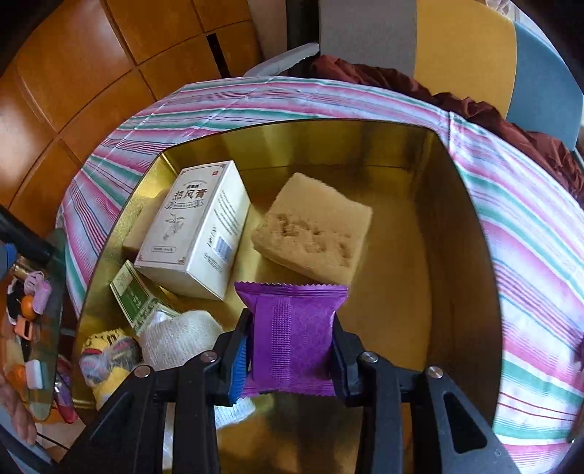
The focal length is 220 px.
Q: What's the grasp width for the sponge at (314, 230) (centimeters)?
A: 6.7 centimeters
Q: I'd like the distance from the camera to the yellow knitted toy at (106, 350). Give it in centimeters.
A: 11.2 centimeters
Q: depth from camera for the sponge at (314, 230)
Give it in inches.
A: 5.5 inches
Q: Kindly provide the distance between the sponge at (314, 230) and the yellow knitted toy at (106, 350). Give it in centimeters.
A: 17.3 centimeters
